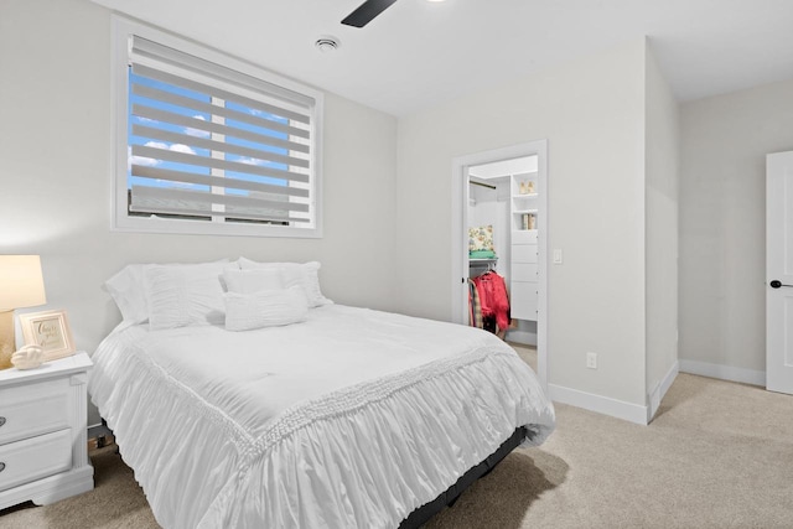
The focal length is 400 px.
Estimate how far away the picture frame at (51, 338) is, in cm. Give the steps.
Edge pixels: (22, 340), (70, 332)
Real size ≈ 25.1 cm
Size in pixels = √((70 − 22)² + (340 − 332)²) = 49 px
Depth = focal length × real size / size in pixels = 400 × 25.1 / 49 = 204.9 cm
